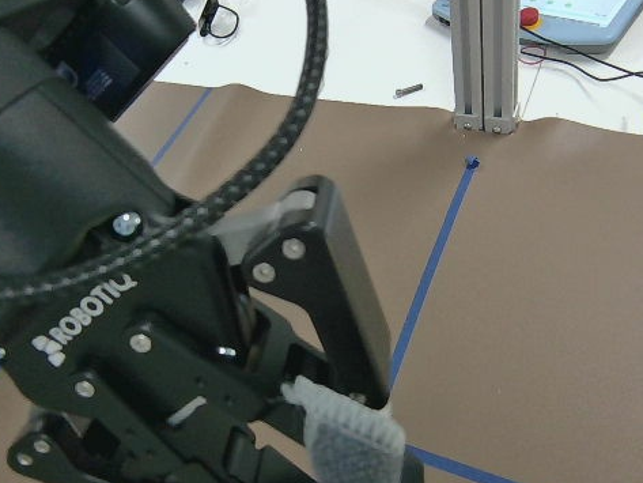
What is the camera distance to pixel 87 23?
19.9 centimetres

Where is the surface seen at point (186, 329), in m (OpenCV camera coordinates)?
(-0.037, 0.024, 0.171)

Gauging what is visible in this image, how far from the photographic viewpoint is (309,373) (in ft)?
0.60

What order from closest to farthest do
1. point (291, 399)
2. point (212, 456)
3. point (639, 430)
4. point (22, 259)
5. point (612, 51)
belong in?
point (22, 259), point (291, 399), point (212, 456), point (639, 430), point (612, 51)

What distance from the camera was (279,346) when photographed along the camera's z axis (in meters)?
0.18

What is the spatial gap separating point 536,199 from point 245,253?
0.54 metres

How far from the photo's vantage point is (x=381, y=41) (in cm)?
105.6

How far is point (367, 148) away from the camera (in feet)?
2.45

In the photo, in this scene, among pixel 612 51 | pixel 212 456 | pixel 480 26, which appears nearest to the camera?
pixel 212 456

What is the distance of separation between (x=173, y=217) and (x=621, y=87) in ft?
2.83

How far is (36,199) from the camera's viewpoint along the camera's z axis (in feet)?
0.46

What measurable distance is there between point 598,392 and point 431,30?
71.3cm

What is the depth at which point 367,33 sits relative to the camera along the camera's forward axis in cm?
108.3

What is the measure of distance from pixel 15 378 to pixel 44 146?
73 millimetres

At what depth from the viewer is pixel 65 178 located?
0.471 ft

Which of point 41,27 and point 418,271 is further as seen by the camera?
point 418,271

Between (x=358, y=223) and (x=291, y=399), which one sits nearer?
(x=291, y=399)

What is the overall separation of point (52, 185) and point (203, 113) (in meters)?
0.74

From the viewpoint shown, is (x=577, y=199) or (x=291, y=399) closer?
(x=291, y=399)

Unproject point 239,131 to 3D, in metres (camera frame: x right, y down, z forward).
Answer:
(-0.107, -0.145, 0.820)

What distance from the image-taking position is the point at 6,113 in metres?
0.14

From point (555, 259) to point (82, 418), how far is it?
500 millimetres

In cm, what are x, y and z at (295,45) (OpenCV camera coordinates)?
(-4.6, -34.7, 110.6)
